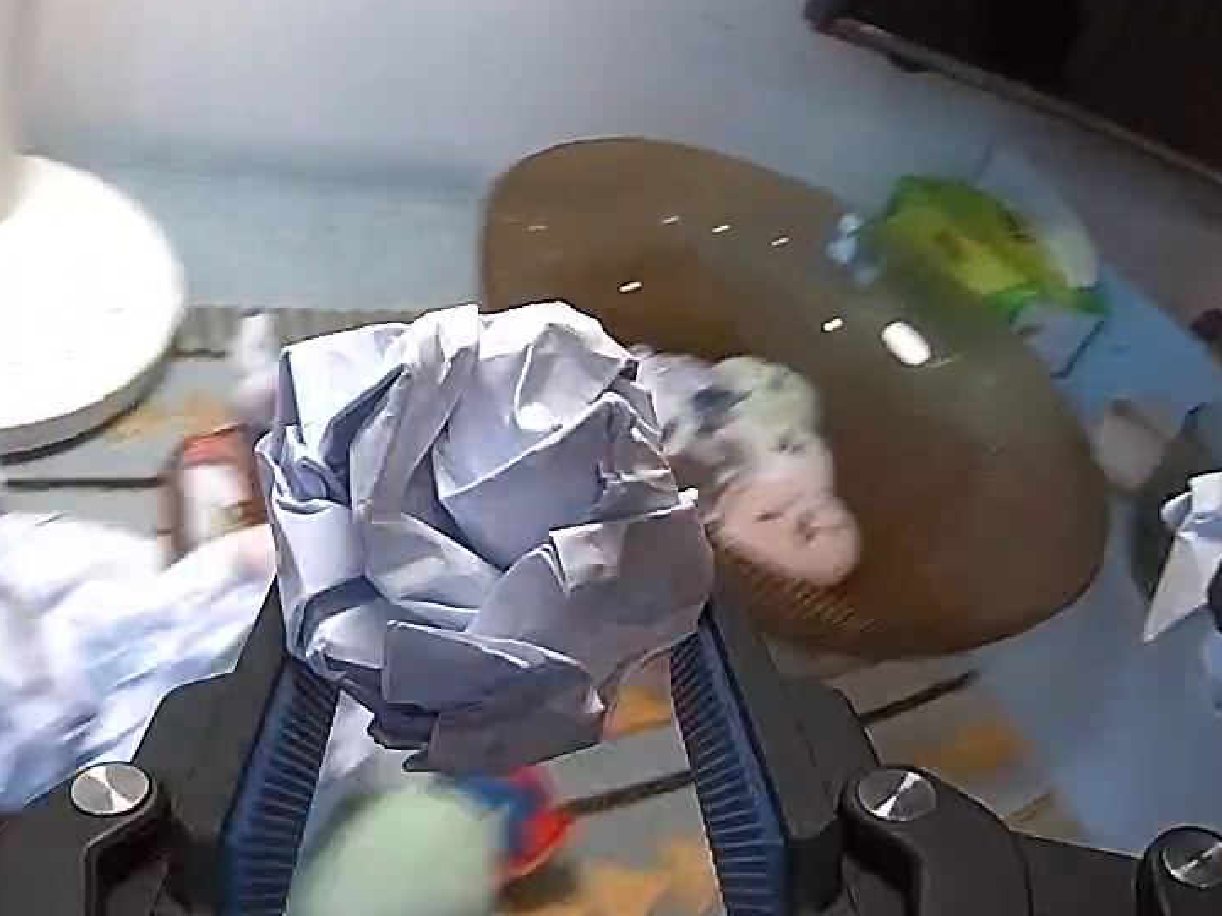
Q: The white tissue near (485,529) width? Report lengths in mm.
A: 40 millimetres.
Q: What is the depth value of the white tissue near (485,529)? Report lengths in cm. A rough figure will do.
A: 10 centimetres.
